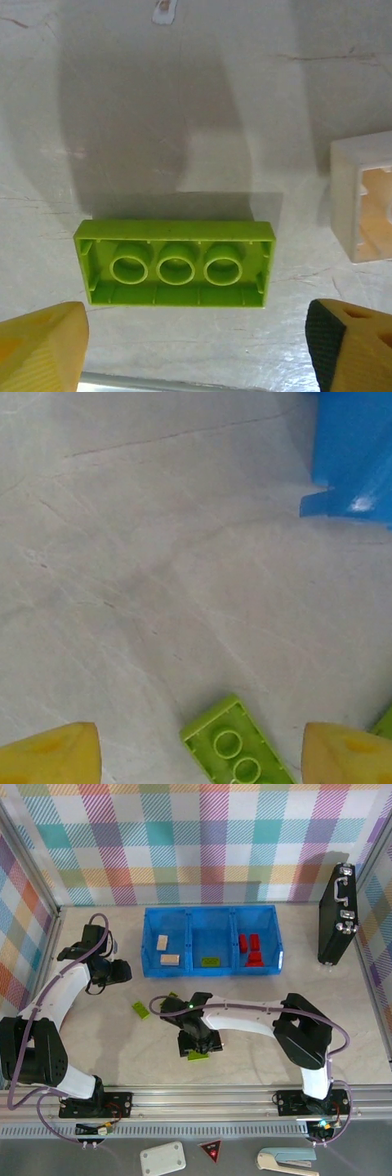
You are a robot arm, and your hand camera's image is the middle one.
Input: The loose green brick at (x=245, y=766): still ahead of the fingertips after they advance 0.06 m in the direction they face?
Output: Yep
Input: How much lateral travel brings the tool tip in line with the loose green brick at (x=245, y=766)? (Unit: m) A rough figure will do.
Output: Right by 0.02 m
